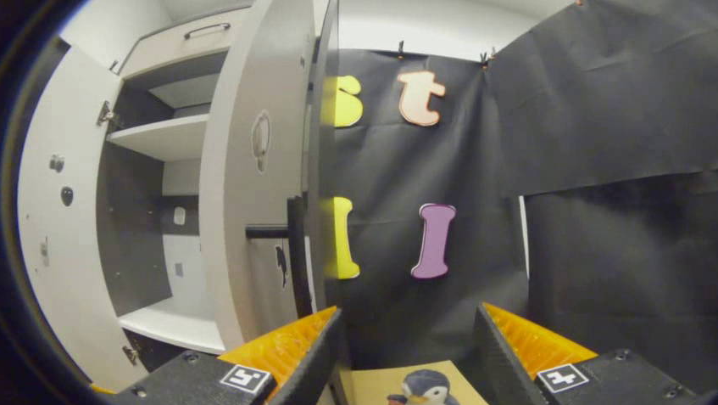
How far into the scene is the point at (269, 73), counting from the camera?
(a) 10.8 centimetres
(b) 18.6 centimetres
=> b
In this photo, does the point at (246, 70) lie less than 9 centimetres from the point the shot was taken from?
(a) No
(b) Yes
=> a
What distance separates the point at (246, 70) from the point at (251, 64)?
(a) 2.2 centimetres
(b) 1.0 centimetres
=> b
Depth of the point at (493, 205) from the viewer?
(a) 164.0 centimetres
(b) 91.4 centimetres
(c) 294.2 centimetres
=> b
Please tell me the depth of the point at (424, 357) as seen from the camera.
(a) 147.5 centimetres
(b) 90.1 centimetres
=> b
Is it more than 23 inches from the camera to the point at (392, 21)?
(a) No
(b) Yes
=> b
